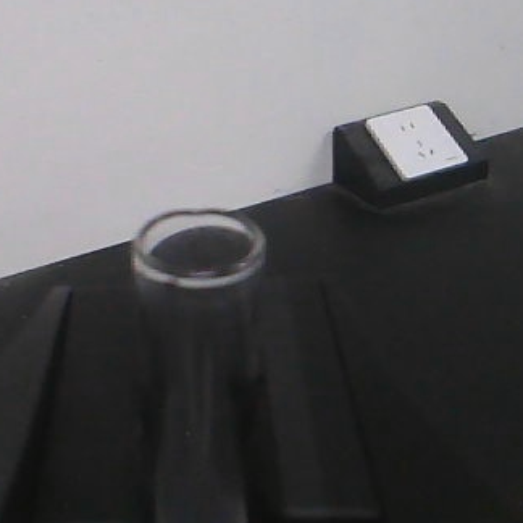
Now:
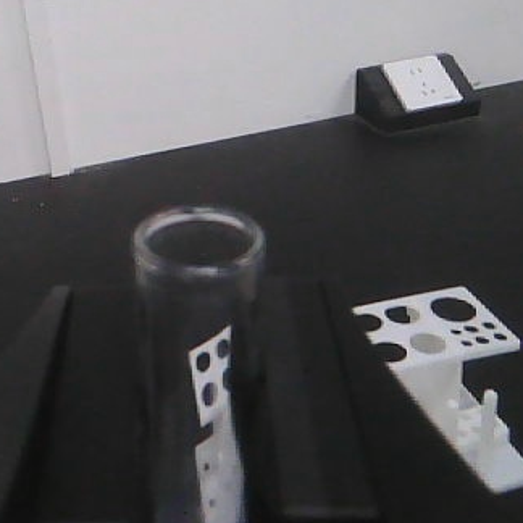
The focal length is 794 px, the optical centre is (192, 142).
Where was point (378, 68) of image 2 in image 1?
[361, 125]
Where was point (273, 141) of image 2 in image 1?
hidden
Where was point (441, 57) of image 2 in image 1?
[434, 107]
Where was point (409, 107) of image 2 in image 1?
[406, 174]
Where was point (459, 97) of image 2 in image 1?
[463, 158]
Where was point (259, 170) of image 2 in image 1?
hidden
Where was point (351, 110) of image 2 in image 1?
[328, 179]
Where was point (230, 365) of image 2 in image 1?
moved
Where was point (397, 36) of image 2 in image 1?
[381, 83]
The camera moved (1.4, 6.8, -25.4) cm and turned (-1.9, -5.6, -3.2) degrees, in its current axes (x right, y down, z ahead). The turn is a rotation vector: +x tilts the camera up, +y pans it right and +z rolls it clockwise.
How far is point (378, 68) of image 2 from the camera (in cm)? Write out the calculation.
Match in image 1: (361, 125)
Lens distortion: small
With the camera's turn undone = (361, 125) rotated by (1.9, 5.6, 3.2) degrees = (446, 110)
Parallax in x = 446 - 378 = 68 px
Pixels from centre = 446 - 192 = 254 px
Depth = (focal length · move right - pixels from centre · move ahead) / parallax = (794 · 1.4 - 254 · (-25.4)) / 68 = (1111.6 - (-6451.6)) / 68 = 7563.2 / 68 = 111.2 cm
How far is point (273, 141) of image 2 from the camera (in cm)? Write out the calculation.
Match in image 1: hidden, so can't triangulate
Depth ≈ 106.9 cm
